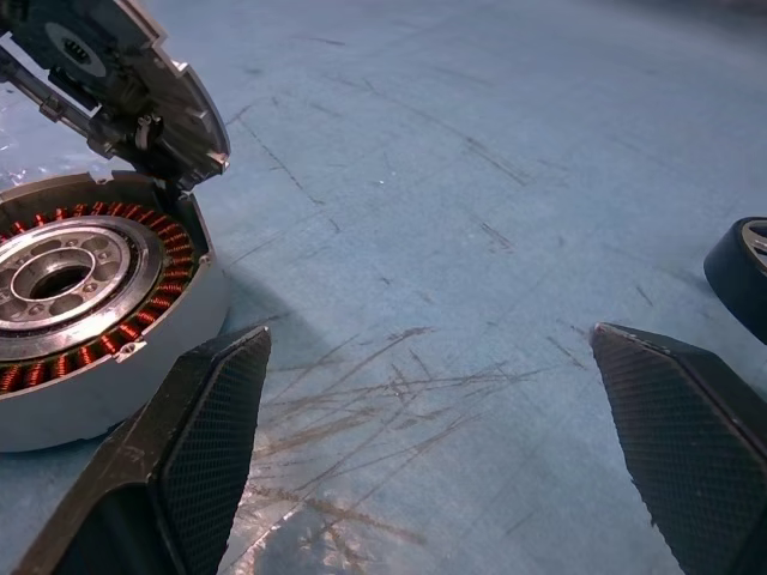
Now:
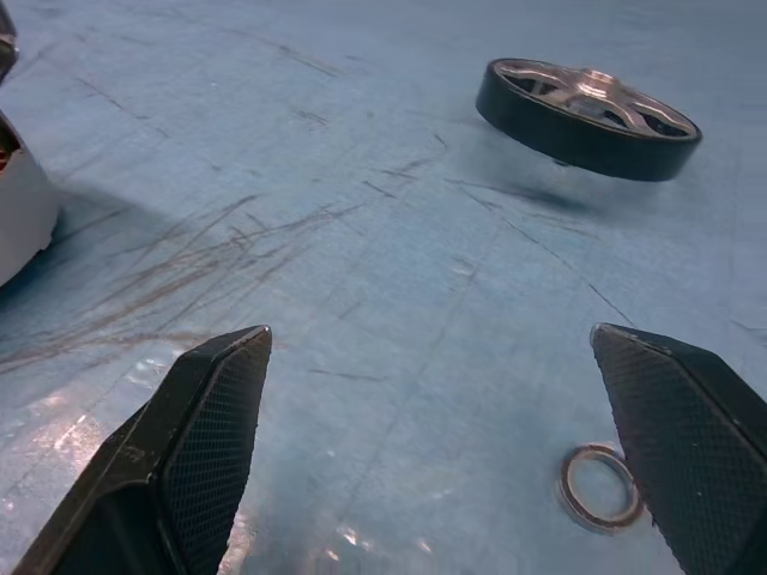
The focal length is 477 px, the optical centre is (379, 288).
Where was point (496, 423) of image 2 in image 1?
out of view
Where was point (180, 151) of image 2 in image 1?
[350, 252]
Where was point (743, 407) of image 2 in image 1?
on the gripper
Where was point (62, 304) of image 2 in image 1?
hidden
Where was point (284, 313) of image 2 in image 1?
[440, 506]
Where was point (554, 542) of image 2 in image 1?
out of view
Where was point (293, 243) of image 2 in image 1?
[459, 406]
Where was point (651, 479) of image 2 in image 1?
on the gripper
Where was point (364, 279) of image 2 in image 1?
[540, 481]
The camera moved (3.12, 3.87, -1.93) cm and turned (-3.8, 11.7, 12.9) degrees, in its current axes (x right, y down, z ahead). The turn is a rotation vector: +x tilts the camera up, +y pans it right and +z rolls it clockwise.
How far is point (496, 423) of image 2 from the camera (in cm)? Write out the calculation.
Same point in image 1: out of view, so can't triangulate
Estimated depth: about 13.0 cm
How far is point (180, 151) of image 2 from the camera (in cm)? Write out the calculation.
Same point in image 1: (350, 252)
Lens distortion: small
Without the rotation = (350, 252) rotated by (3.8, -11.7, -12.9) degrees = (238, 237)
Shift in y = 237 - 151 = 86 px
Pixels from centre = 237 - 288 = -51 px
Depth = (focal length * move down - pixels from centre * move ahead) / shift = (477 * 3.87 - (-51) * (-1.93)) / 86 = (1845.99 - 98.43) / 86 = 1747.56 / 86 = 20.3 cm
